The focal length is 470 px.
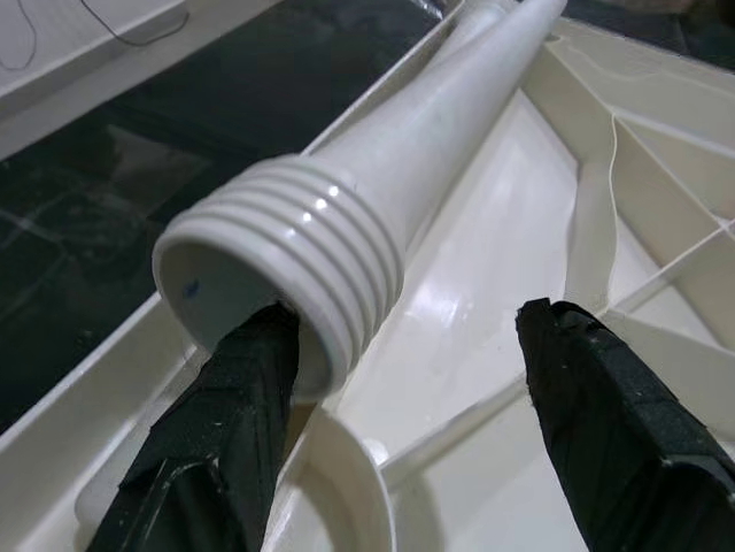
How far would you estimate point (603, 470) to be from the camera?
6.9cm

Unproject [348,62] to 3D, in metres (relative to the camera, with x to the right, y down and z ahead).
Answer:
(-0.013, -0.137, 0.308)

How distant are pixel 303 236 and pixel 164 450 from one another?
0.043 metres

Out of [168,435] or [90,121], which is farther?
[90,121]

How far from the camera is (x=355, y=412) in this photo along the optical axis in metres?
0.143

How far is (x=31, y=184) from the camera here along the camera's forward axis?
200 mm

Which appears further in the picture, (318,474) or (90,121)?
(90,121)

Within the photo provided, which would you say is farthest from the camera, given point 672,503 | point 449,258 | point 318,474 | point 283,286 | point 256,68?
point 256,68

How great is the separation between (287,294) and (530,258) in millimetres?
145

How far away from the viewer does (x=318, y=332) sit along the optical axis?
0.090 m

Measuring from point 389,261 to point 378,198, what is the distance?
0.014 meters

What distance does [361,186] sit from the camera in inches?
3.88

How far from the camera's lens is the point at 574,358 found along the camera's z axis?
78mm

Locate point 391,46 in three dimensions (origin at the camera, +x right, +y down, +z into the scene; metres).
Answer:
(0.016, -0.161, 0.336)

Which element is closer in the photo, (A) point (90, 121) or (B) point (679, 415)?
(B) point (679, 415)

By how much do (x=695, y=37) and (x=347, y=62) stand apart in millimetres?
416

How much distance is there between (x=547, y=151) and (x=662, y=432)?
0.223m

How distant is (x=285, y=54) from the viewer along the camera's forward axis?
0.987 feet

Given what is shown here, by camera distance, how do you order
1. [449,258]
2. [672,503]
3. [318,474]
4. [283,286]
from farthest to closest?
[449,258] > [318,474] > [283,286] > [672,503]

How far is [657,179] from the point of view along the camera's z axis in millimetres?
218

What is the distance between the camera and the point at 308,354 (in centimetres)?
9.5

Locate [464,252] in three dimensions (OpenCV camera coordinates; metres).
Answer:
(0.041, -0.007, 0.197)

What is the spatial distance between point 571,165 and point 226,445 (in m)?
0.243
